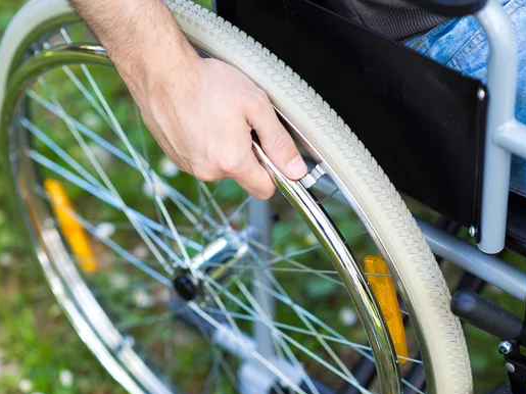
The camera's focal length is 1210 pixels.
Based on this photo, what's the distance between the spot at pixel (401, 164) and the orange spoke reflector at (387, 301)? 0.130 m or so.
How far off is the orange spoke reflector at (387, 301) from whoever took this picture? 1.137 m or so.
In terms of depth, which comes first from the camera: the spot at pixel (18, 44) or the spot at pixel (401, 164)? The spot at pixel (401, 164), I think.
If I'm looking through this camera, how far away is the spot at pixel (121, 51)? Approximately 1.122 m.
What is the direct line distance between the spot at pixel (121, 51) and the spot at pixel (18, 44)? Approximately 0.277 m.
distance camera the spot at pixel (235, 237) About 1.395 m.
